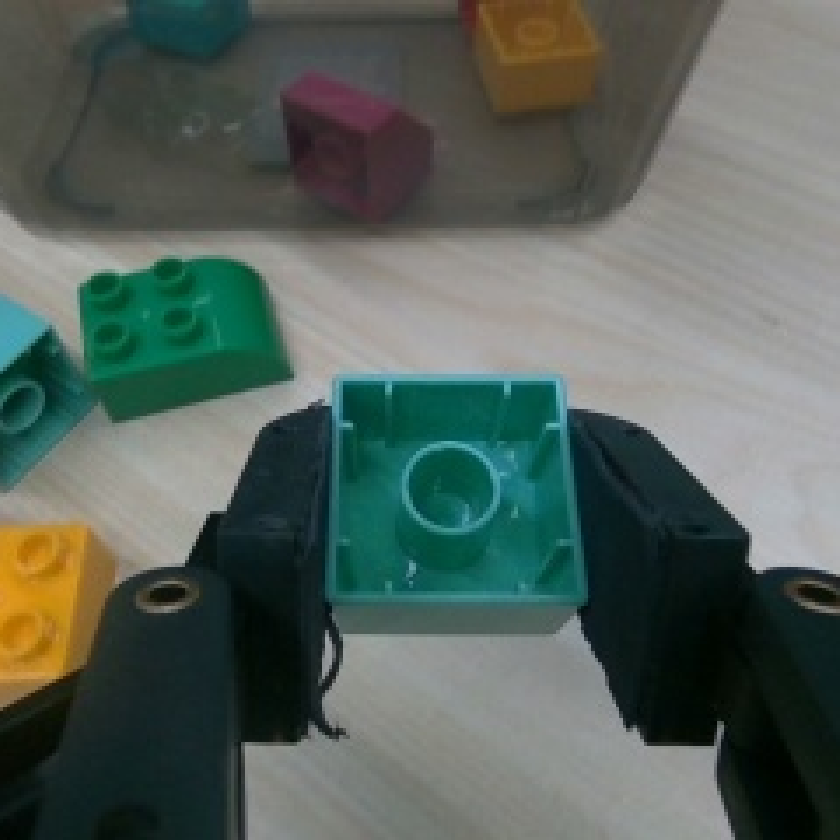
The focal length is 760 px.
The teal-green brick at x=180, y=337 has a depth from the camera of 180 millimeters.
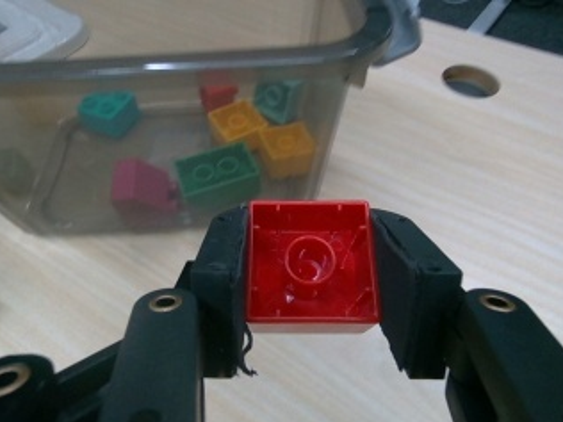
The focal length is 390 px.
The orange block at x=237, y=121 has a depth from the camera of 171 millimeters.
